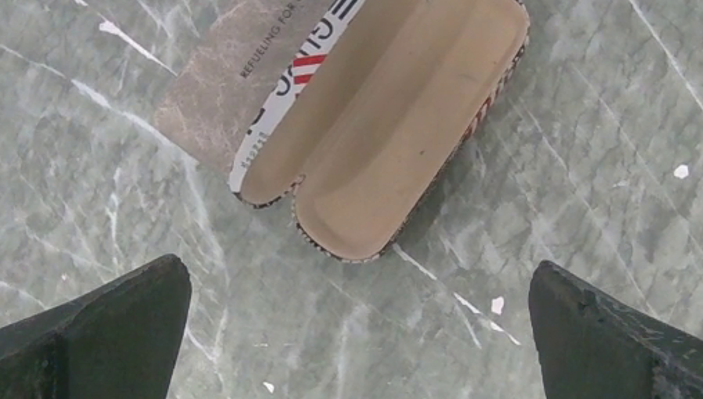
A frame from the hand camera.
Query: The surface at column 455, row 56 is how far from the surface at column 475, row 89? Answer in mm. Don't use digits.
Result: Twenty-two millimetres.
Query: Give me the range from the camera to the surface at column 475, row 89. Answer in mm. Don't use digits.
Result: Three hundred eleven millimetres.
Query: From where the camera sits, does the surface at column 473, row 214 lie nearer than the surface at column 108, row 396? Answer yes or no.
Result: No.
Query: How far is the surface at column 577, row 302 from the surface at column 473, row 214? Answer in mm. Don't use digits.
Result: Two hundred millimetres.
